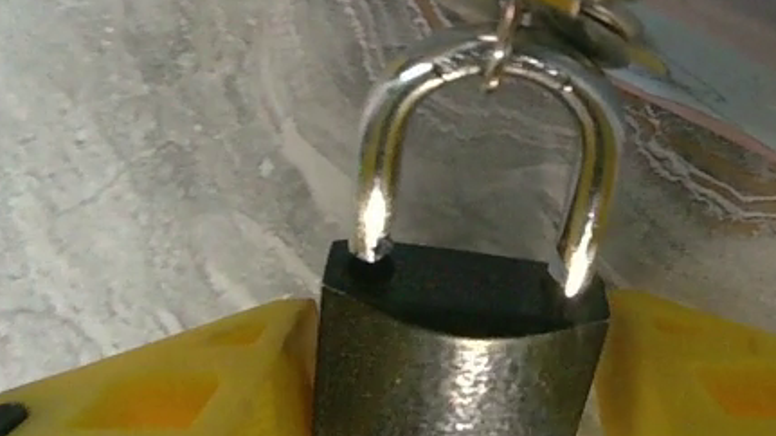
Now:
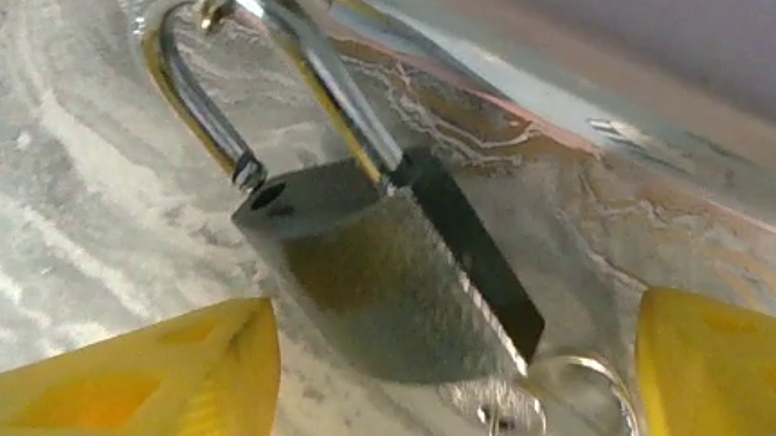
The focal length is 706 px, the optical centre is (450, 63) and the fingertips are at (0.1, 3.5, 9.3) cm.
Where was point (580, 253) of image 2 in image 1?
out of view
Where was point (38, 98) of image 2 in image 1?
[280, 126]
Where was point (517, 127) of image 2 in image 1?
out of view
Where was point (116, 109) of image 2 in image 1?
[351, 139]
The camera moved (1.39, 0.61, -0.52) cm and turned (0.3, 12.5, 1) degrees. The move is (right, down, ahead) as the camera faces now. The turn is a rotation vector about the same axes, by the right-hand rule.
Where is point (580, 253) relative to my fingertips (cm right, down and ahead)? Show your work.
Same point in image 1: out of view, so can't triangulate
Estimated depth ≈ 10.5 cm
Right of the camera = (x - centre x) × depth / focal length = (580 - 450) × 10.5 / 706 = 1.9 cm
Down from the camera = (y - centre y) × depth / focal length = (253 - 63) × 10.5 / 706 = 2.8 cm
From the fingertips = (right, down, depth) - fingertips = (1.9, 2.8, 10.5) - (0.1, 3.5, 9.3) = (1.8, -0.7, 1.2) cm
Would the fingertips close on that exact spot? maybe
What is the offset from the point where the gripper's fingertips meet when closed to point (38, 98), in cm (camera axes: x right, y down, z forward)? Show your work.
Same point in image 1: (280, 126)
Lens distortion: small
Corrected for the turn = (280, 126) rotated by (-0.3, -12.5, -1) degrees = (106, 140)
Parallax in x = 106 - 38 = 68 px
Pixels from centre = 106 - 450 = -344 px
Depth = (focal length × move right - pixels from centre × move ahead) / parallax = (706 × 1.39 - (-344) × (-0.52)) / 68 = (981.34 - 178.88) / 68 = 802.46 / 68 = 11.8 cm
Right of the camera = (x - centre x) × depth / focal length = (38 - 450) × 11.8 / 706 = -6.9 cm
Down from the camera = (y - centre y) × depth / focal length = (98 - 63) × 11.8 / 706 = 0.6 cm
From the fingertips = (right, down, depth) - fingertips = (-6.9, 0.6, 11.8) - (0.1, 3.5, 9.3) = (-7.0, -2.9, 2.5) cm
Would the fingertips close on that exact spot? no
